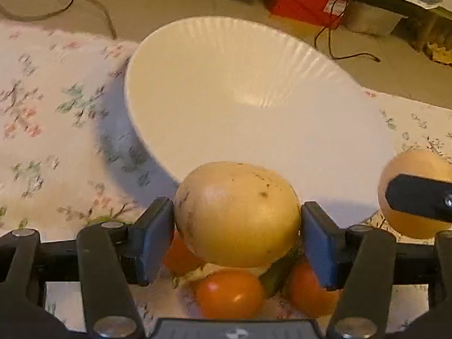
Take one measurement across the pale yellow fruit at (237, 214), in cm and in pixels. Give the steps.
True size ~ 3.7 cm
Edges: (237, 163), (237, 266)
Apparent size = 266 - 163 = 103 px
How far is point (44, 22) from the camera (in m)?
0.826
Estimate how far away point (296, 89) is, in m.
0.357
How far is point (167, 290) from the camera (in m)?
0.214
